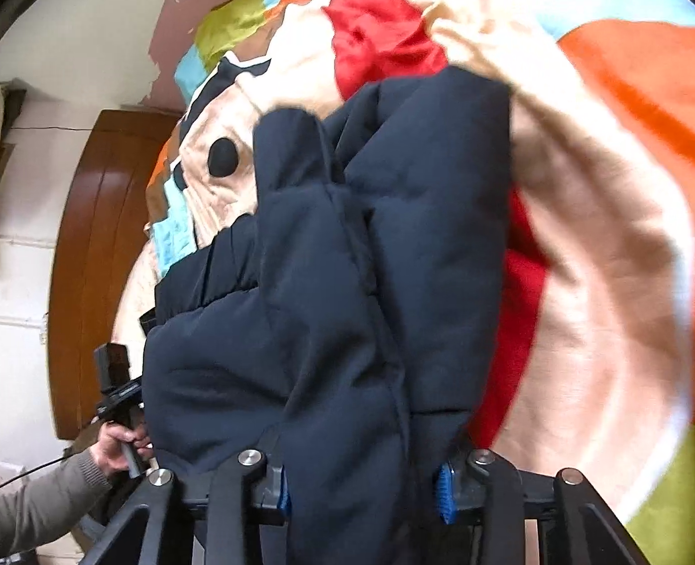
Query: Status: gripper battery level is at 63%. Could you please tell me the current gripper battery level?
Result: The gripper battery level is 63%.
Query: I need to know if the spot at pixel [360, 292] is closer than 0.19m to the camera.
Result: yes
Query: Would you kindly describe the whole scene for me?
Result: A dark navy padded garment is held up close to the camera, with black gripper parts at the bottom edge. Behind it is a colourful fabric with peach, red, orange and other patches. On the left, a hand holds a dark device near a brown wooden panel and a pale wall.
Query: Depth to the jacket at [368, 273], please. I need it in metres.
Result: 0.082m
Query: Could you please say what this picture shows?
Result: It shows a dark navy padded garment at a black gripper, above a brightly coloured patterned fabric, with a person's hand holding a dark device at the left.
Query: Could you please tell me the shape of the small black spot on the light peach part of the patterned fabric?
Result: The black spot is roughly oval.
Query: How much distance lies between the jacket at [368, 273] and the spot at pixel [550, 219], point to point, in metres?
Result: 0.070m
